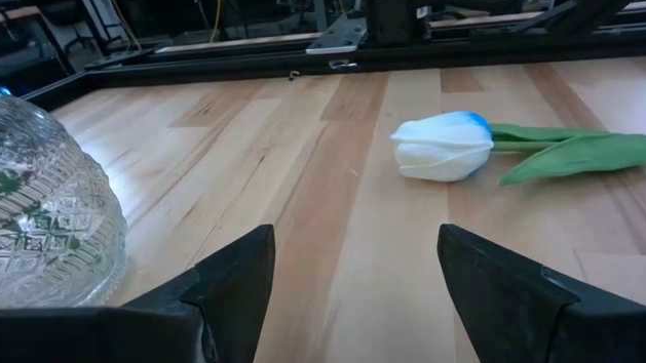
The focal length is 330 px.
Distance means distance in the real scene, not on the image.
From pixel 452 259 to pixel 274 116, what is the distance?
7.86 inches

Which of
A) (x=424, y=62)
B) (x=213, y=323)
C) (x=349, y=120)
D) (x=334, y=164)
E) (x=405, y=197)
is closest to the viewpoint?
(x=213, y=323)

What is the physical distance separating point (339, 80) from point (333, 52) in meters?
0.029

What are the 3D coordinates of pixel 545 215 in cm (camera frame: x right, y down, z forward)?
(9.4, 1.4, 13.8)

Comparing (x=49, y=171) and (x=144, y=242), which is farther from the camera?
(x=144, y=242)

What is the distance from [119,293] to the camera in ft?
0.455

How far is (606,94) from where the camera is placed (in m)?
0.216

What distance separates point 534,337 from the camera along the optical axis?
0.208 feet

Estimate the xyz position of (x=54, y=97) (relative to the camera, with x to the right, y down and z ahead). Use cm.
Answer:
(-29.7, -9.3, 36.8)

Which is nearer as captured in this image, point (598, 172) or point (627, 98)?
point (598, 172)

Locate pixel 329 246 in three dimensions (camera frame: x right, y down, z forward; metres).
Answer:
(0.003, 0.028, 0.143)

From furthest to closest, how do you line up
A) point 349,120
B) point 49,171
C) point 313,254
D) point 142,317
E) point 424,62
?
point 424,62
point 349,120
point 313,254
point 49,171
point 142,317

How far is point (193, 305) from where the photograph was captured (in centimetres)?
5.9

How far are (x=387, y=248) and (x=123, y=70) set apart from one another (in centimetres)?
39.8

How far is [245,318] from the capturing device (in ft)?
0.263

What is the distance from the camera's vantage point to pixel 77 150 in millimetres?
121

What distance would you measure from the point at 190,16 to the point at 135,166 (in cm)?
479.9

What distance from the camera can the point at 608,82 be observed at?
229 mm

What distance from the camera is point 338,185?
0.178 metres

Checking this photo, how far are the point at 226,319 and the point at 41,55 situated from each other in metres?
3.505

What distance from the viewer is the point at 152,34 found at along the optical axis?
4463 mm

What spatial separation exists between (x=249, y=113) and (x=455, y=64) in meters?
0.186

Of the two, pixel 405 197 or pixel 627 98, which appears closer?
pixel 405 197
